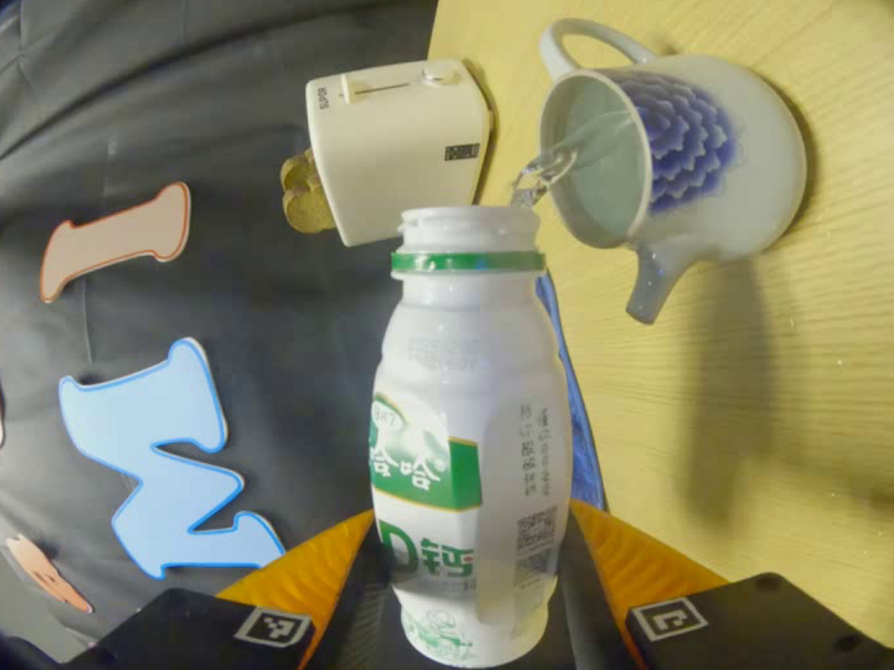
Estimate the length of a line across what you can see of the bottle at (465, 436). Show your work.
Physical size ≈ 5.2 cm
Opposite edges: (369, 436), (571, 436)
Size in the image = 571 - 369 = 202 px
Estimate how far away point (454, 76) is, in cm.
37.3
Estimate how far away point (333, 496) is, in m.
0.474
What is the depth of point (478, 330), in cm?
9.3
